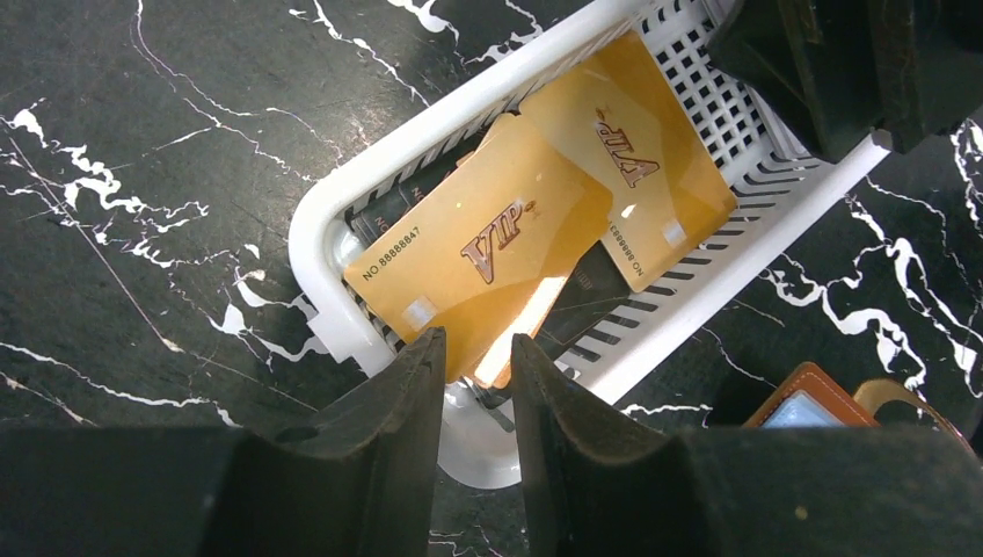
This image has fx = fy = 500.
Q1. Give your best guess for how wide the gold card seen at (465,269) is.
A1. Approx. 5.9 centimeters

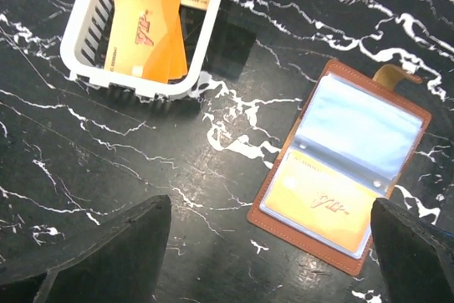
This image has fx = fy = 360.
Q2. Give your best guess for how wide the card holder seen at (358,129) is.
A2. Approx. 10.0 centimeters

